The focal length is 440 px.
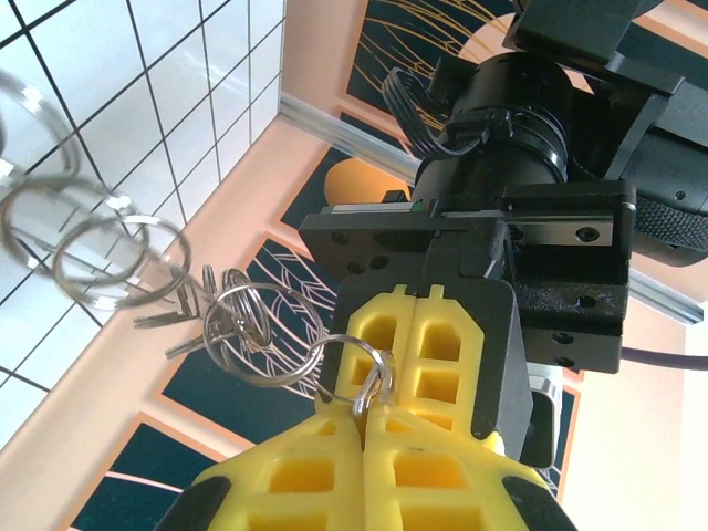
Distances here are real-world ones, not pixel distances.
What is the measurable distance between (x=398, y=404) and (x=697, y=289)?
40.36 inches

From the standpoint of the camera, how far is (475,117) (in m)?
0.165

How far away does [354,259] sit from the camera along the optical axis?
15.0 cm

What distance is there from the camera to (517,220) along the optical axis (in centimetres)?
12.8

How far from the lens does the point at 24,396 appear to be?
0.518 metres

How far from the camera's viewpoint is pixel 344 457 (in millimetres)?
69

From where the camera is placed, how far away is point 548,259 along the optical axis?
5.28 inches

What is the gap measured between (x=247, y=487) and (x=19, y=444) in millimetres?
683

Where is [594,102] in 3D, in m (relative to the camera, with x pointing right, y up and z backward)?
(0.110, 0.077, -0.198)

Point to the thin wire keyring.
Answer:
(249, 346)

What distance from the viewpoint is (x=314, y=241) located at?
0.152 metres

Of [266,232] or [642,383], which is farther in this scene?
[642,383]

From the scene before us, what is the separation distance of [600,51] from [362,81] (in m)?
0.696

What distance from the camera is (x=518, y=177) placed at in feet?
0.481

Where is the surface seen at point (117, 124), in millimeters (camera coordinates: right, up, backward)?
(-242, 150, -445)

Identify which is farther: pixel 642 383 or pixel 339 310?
pixel 642 383

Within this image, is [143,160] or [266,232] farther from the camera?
[266,232]

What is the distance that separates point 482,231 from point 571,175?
95 millimetres
